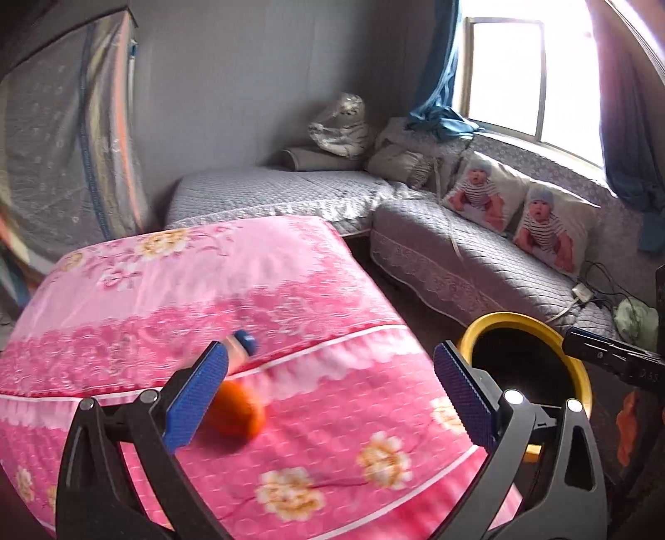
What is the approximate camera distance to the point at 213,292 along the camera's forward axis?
34.0 centimetres

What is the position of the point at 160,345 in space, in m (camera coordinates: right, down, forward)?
(-0.209, 0.092, 0.250)

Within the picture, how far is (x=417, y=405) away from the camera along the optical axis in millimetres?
212

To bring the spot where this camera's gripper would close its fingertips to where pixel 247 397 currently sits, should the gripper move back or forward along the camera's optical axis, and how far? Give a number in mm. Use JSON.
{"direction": "forward", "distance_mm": 57}

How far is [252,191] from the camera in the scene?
3.858 ft

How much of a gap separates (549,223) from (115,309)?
141.5 centimetres

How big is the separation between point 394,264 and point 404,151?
0.97m

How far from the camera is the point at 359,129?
1.75m

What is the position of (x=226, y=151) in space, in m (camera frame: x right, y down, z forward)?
(-0.769, -0.857, 1.598)

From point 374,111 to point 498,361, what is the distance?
7.352 ft

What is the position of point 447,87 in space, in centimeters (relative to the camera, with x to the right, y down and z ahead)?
(87.4, -138.7, 142.0)

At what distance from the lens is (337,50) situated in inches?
59.33

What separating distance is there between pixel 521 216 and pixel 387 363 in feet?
3.91

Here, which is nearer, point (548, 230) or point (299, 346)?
point (299, 346)

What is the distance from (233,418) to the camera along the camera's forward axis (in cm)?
17.3

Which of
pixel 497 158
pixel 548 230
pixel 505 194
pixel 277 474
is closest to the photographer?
pixel 277 474

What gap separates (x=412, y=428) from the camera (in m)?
0.19

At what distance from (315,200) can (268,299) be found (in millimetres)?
858

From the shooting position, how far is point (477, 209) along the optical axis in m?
1.08

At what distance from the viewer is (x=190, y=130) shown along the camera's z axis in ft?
4.50

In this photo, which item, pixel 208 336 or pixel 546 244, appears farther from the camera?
pixel 546 244

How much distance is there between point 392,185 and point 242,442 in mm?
1547

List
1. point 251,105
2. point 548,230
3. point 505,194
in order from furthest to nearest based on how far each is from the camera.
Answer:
point 251,105 > point 505,194 > point 548,230

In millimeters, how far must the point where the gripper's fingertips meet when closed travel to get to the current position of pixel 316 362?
139

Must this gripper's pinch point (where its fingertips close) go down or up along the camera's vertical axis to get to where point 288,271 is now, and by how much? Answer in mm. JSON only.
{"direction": "up", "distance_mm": 33}

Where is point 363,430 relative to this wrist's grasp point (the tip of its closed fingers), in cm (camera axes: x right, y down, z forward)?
(2.7, 10.4, 5.7)

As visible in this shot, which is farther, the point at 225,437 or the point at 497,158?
the point at 497,158
